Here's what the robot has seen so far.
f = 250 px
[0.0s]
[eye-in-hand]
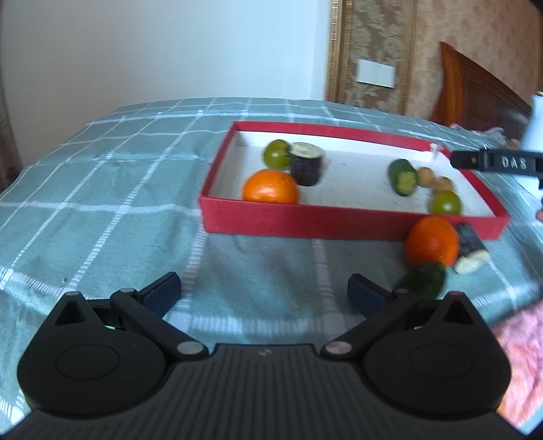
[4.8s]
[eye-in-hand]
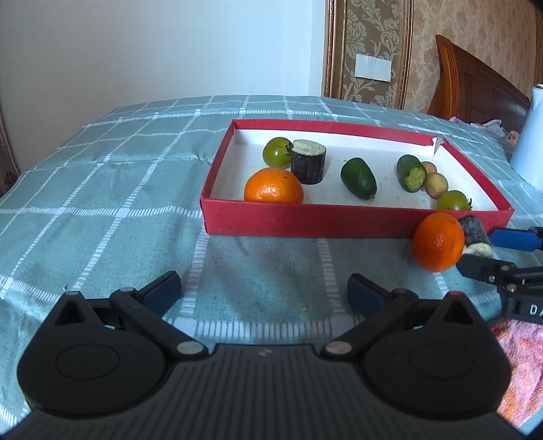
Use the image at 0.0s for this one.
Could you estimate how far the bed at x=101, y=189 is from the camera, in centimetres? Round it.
24 cm

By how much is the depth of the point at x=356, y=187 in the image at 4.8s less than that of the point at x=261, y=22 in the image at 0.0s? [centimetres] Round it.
43 cm

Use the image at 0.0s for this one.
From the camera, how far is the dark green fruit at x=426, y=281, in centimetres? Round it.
12 cm

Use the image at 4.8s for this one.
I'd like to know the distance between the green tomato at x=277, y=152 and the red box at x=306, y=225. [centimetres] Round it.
10 cm

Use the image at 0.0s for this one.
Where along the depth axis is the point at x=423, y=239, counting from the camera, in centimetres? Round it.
15 cm

